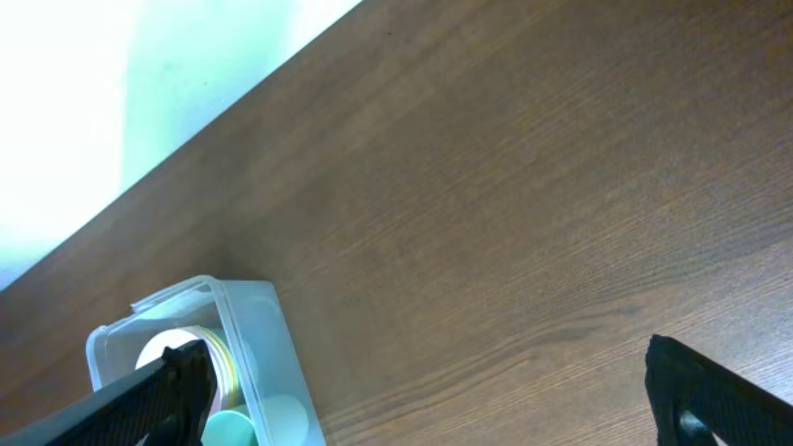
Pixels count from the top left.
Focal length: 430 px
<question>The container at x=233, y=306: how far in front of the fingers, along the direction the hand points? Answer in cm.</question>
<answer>about 25.2cm</answer>
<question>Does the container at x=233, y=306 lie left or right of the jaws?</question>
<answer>left</answer>
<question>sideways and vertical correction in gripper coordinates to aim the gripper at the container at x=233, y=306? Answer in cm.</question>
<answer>17.6cm to the left / 18.0cm down</answer>
